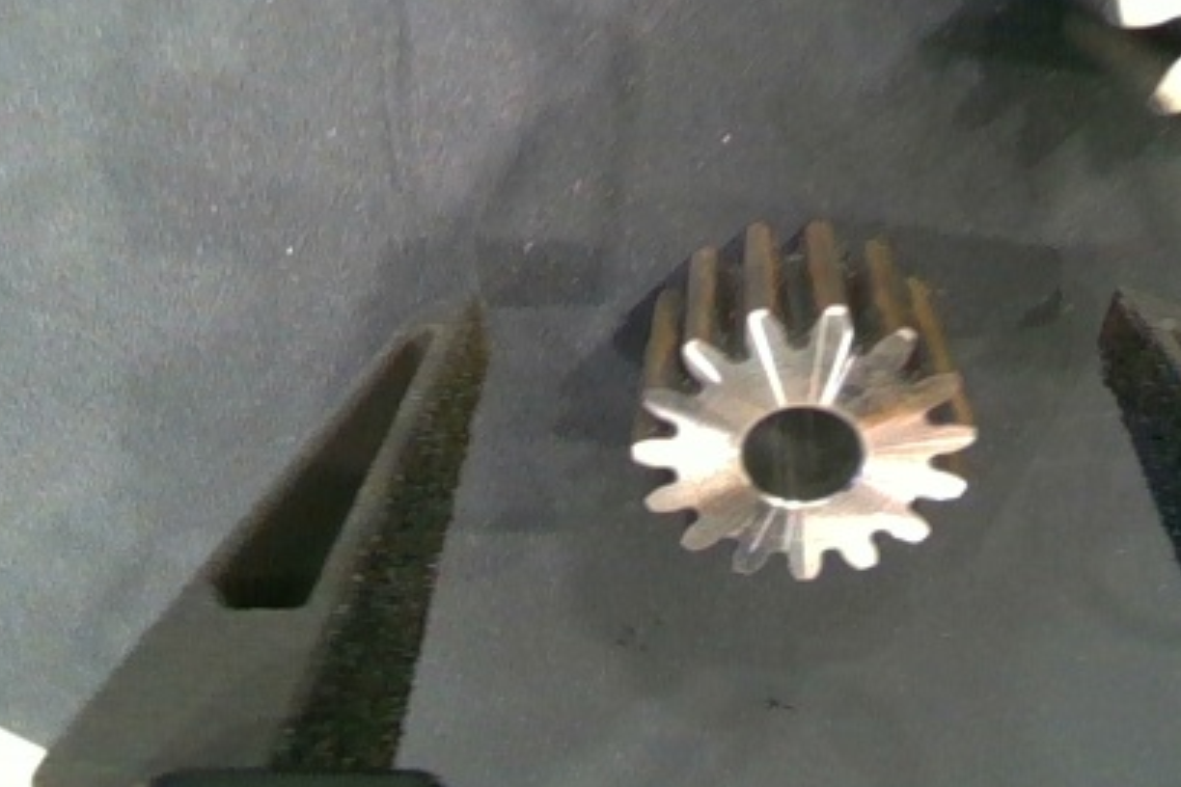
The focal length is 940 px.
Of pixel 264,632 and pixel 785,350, pixel 785,350 is lower.
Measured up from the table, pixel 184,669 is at 70 mm.
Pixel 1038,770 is 0 mm above the table.
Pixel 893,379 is 26 mm above the table.
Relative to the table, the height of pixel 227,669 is 70 mm.
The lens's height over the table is 117 mm.
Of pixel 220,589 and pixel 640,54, pixel 640,54 is lower.
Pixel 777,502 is 26 mm above the table.
